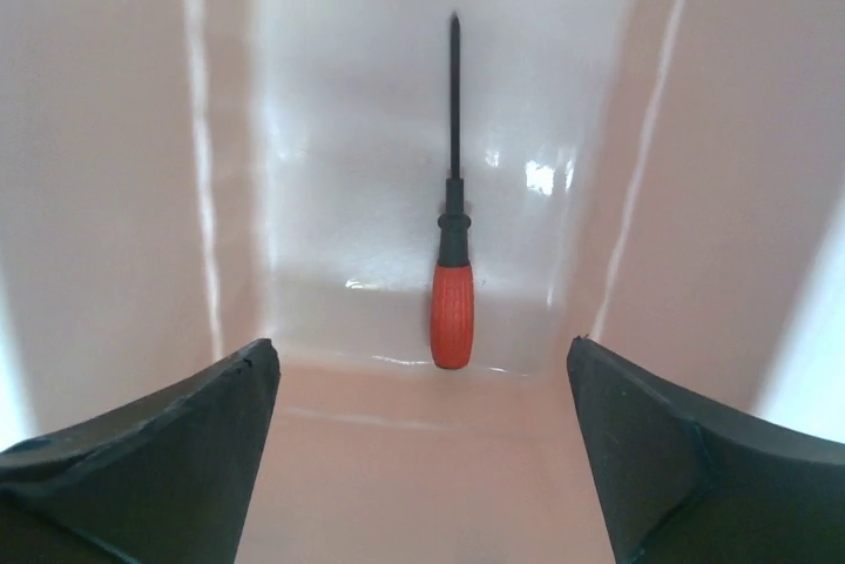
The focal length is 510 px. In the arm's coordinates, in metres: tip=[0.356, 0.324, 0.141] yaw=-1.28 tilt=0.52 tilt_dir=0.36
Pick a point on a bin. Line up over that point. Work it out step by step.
Bin: pixel (83, 212)
Spot straight below the gripper: (435, 245)
Gap right in the picture: about -0.109 m
Gap up in the picture: about 0.037 m
Picture right, in the arm's axes = (cos(yaw), sin(yaw)) = (cos(-1.28), sin(-1.28)) = (0.287, -0.958)
Picture up, in the arm's axes = (-sin(yaw), cos(yaw)) = (0.958, 0.287)
Move = gap right * picture right + gap up * picture up = -0.109 * (0.287, -0.958) + 0.037 * (0.958, 0.287) = (0.004, 0.115) m
New position = tip + move = (0.356, 0.324) + (0.004, 0.115) = (0.360, 0.439) m
Distance to move = sqrt(0.004^2 + 0.115^2) = 0.115 m
Already lined up (within 0.02 m)? 0.115 >= 0.02, so no
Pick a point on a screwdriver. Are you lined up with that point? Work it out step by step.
Screwdriver: pixel (453, 319)
Spot straight below the gripper: (435, 245)
Gap right in the picture: about 0.009 m
Gap up in the picture: about -0.035 m
Picture right, in the arm's axes = (cos(yaw), sin(yaw)) = (cos(-1.28), sin(-1.28)) = (0.287, -0.958)
Picture up, in the arm's axes = (-sin(yaw), cos(yaw)) = (0.958, 0.287)
Move = gap right * picture right + gap up * picture up = 0.009 * (0.287, -0.958) + (-0.035) * (0.958, 0.287) = (-0.031, -0.019) m
New position = tip + move = (0.356, 0.324) + (-0.031, -0.019) = (0.325, 0.305) m
Distance to move = sqrt((-0.031)^2 + (-0.019)^2) = 0.036 m
Lined up (within 0.02 m)? 0.036 >= 0.02, so no
